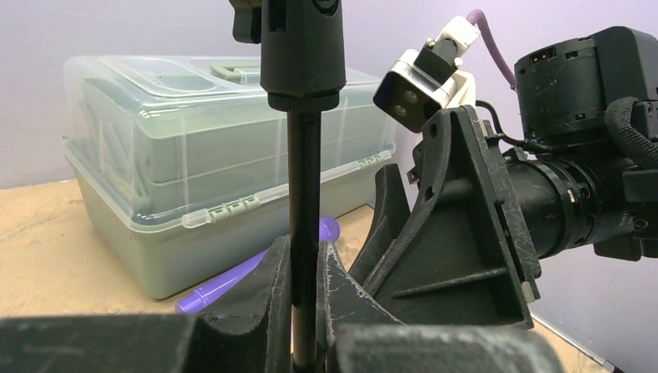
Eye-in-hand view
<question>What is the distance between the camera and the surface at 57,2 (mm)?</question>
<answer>453 mm</answer>
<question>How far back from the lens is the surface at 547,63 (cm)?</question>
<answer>21 cm</answer>
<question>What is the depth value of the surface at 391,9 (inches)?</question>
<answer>24 in</answer>
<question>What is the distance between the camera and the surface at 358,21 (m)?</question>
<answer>0.67 m</answer>
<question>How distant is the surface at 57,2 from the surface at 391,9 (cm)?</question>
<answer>49 cm</answer>
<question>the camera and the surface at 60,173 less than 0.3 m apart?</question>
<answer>nope</answer>
